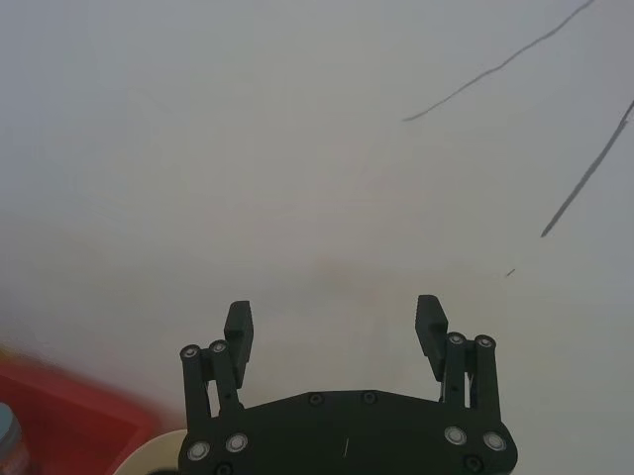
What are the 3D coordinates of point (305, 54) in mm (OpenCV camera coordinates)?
(-6, -79, 168)

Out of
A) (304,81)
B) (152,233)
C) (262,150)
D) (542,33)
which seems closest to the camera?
(542,33)

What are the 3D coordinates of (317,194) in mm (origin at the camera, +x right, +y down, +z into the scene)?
(-1, -22, 199)

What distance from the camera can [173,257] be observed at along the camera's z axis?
0.259m

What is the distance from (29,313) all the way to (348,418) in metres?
0.369

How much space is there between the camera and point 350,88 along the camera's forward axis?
0.558 feet

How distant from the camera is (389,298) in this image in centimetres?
21.8

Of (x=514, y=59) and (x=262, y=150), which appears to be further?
(x=262, y=150)

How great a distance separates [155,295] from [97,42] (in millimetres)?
168

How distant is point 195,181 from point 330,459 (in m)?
0.171

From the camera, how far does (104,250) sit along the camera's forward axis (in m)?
0.280

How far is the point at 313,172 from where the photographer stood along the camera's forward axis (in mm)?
194

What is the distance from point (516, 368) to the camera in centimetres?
21.9

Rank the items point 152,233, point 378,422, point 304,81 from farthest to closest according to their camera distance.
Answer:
point 152,233 → point 304,81 → point 378,422

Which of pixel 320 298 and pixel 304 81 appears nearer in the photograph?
pixel 304 81

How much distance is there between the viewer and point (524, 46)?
0.147 meters

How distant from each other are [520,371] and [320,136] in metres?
0.172

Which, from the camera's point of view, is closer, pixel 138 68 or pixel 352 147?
pixel 352 147

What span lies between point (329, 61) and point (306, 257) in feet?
0.337

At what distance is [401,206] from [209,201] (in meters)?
0.109

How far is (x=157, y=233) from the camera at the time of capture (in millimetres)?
254

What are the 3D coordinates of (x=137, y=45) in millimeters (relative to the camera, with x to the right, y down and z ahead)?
(-95, -101, 202)

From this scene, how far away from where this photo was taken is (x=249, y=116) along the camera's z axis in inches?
7.51
